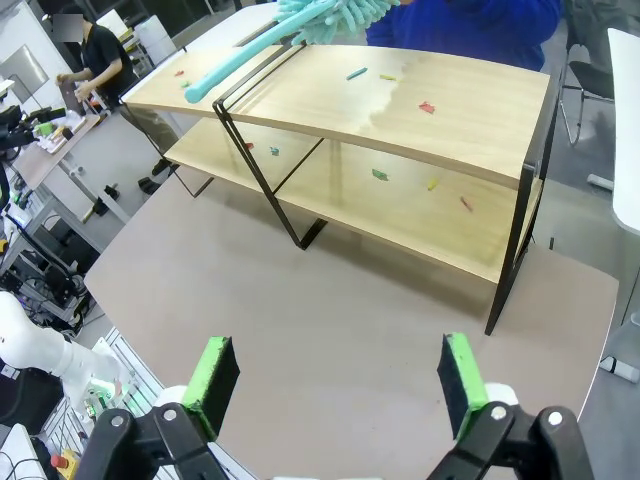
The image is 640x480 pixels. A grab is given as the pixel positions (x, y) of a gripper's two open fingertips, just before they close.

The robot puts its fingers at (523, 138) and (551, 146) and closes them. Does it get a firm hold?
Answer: Yes

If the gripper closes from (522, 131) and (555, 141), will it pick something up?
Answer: Yes

